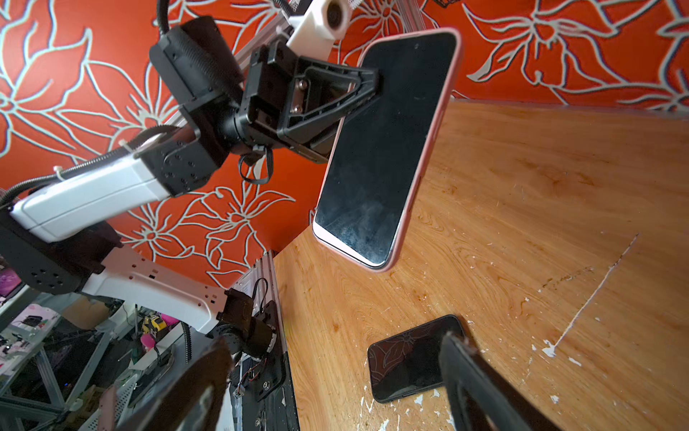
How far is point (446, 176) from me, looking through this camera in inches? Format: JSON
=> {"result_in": 21.3}
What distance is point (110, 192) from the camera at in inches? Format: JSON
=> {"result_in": 10.6}
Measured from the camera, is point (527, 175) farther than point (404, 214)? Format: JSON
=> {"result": true}
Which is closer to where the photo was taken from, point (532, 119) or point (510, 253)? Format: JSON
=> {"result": "point (510, 253)"}
